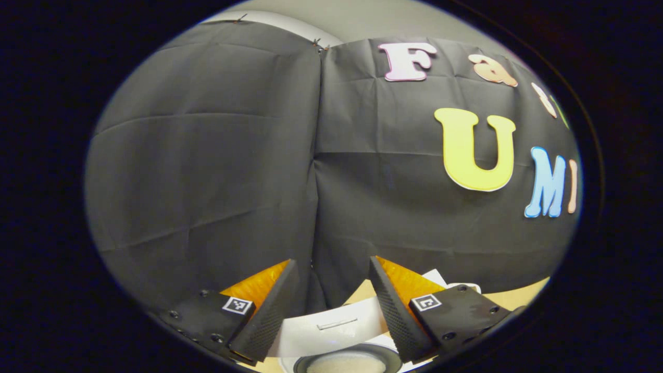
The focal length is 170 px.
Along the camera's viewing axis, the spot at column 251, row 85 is 48 centimetres out.
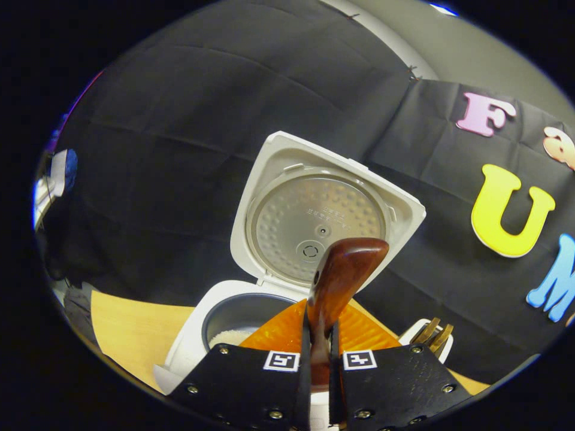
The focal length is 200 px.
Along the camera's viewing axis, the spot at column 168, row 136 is 61 centimetres out.
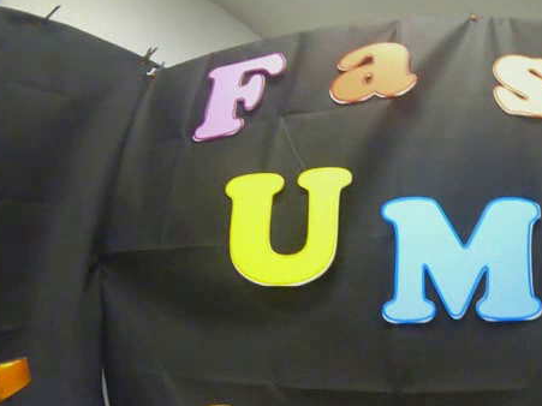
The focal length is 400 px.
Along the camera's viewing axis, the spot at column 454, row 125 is 81 centimetres out.
